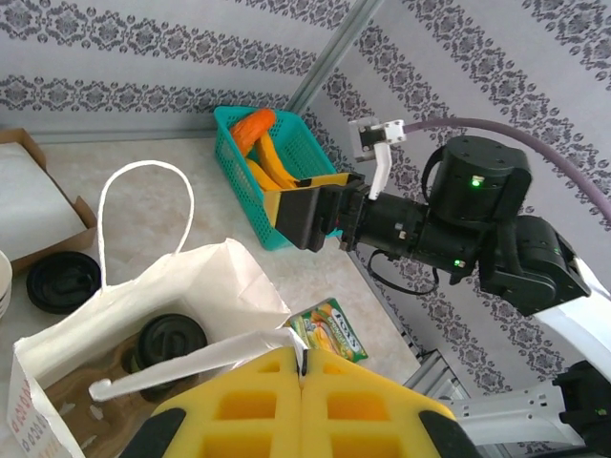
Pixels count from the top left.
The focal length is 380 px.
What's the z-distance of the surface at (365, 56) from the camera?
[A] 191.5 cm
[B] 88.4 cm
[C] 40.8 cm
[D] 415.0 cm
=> B
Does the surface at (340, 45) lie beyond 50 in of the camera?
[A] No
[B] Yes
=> A
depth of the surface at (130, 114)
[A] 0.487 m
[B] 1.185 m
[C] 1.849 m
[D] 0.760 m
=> D
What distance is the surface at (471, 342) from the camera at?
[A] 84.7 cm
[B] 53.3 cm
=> A
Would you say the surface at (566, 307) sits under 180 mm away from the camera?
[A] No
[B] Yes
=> A
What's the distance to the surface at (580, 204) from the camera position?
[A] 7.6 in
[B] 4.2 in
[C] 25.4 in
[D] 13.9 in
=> C
